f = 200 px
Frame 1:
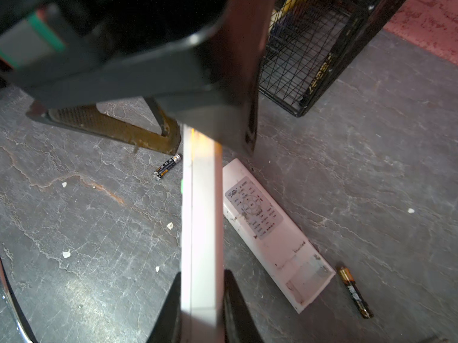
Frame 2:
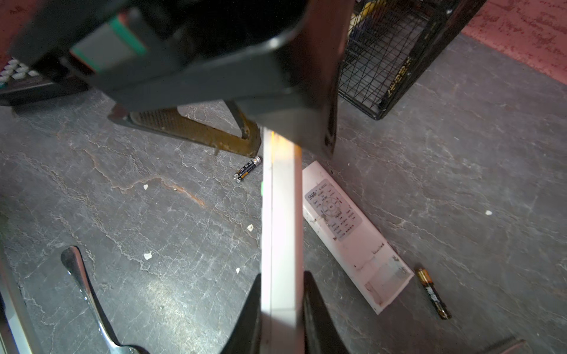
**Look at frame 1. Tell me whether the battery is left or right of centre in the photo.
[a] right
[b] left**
a

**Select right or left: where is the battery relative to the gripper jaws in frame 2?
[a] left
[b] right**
b

